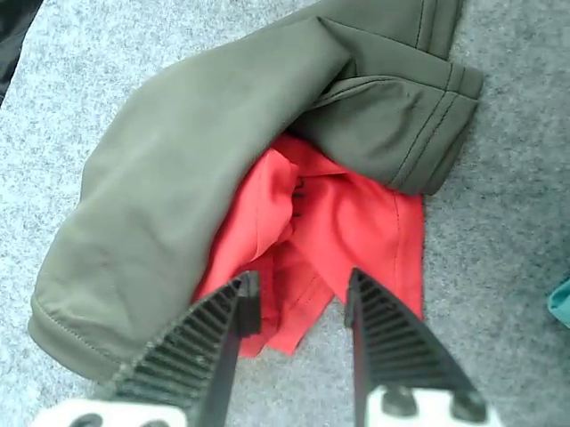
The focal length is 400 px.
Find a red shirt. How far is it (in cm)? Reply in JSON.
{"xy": [356, 231], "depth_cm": 23.5}
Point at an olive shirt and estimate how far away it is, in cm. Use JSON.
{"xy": [179, 151], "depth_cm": 19.8}
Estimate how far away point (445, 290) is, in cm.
24.4
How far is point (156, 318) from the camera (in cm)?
19.5
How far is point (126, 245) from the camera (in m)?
0.199
